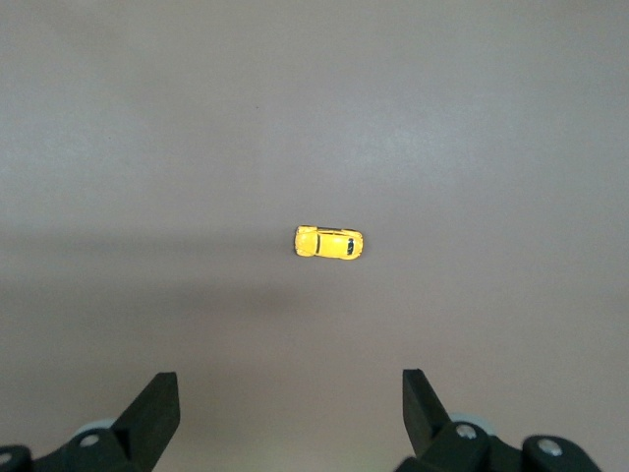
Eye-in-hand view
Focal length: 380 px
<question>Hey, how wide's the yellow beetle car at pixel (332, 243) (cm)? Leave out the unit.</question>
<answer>4.4</answer>
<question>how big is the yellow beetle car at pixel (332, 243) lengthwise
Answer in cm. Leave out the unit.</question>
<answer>10.4</answer>
